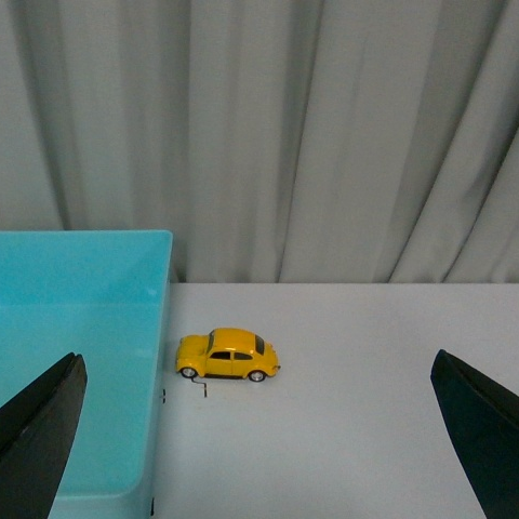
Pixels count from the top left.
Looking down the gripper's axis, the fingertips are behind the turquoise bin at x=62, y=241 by 37.4 centimetres.
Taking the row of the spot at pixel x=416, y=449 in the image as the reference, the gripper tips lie above it.
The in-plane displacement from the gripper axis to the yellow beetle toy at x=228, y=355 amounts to 0.8 centimetres to the right and 22.3 centimetres down.
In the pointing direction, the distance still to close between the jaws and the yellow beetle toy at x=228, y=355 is 25.1 centimetres.
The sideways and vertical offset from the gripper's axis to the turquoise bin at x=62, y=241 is 18.4 centimetres to the left and 15.8 centimetres down.
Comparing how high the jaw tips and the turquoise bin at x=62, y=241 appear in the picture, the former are lower.
